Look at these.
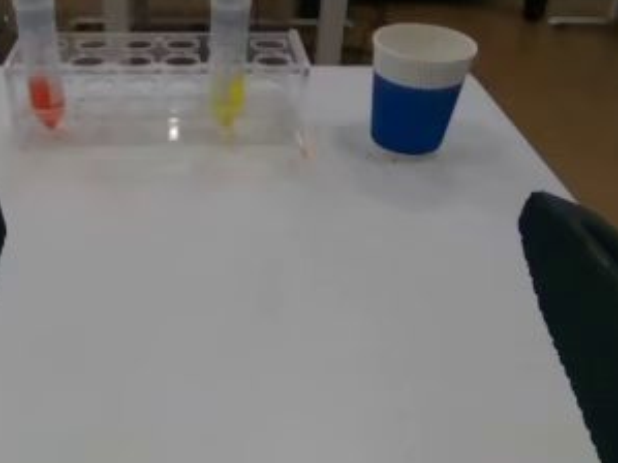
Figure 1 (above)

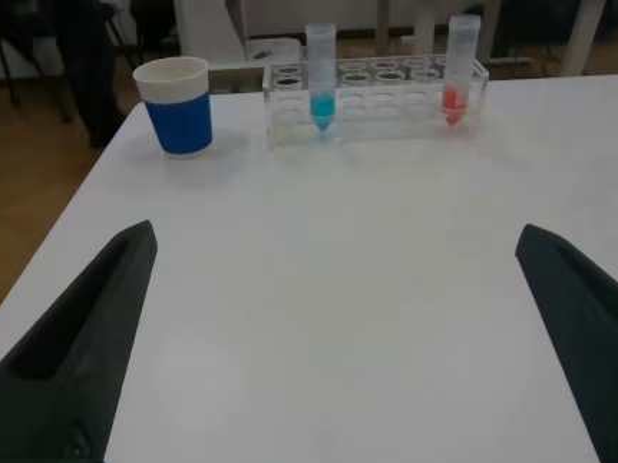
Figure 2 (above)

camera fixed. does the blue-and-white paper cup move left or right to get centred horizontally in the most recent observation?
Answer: right
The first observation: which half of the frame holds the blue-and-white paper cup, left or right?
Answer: right
